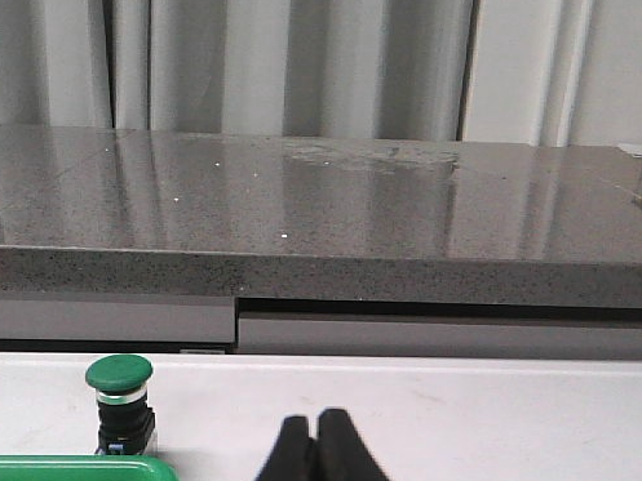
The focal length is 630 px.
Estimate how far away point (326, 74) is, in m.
1.113
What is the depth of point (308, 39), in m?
1.070
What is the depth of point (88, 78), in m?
1.043
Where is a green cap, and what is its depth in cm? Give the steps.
Position in the image: (115, 373)
Edge pixels: (85, 373), (151, 373)
Span in the image = 151 − 85 = 66 px
Physical span ≈ 3.8 cm
Distance from the camera = focal length × physical span / span in the image = 630 × 3.8 / 66 = 36.3 cm
